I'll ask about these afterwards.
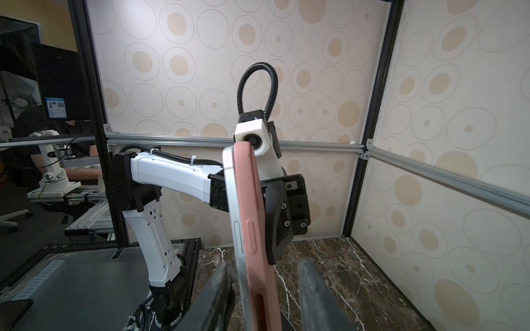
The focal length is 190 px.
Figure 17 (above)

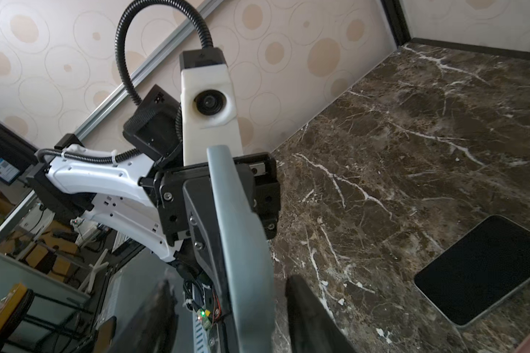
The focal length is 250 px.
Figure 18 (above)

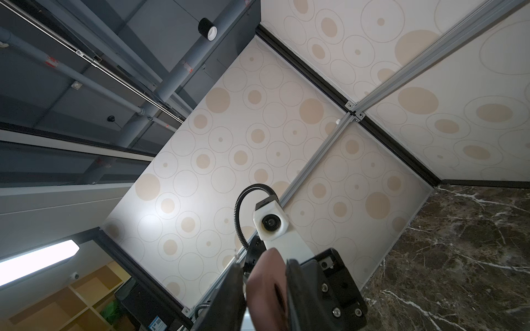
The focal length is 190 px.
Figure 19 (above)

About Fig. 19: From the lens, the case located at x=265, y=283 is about 9.2 cm away.
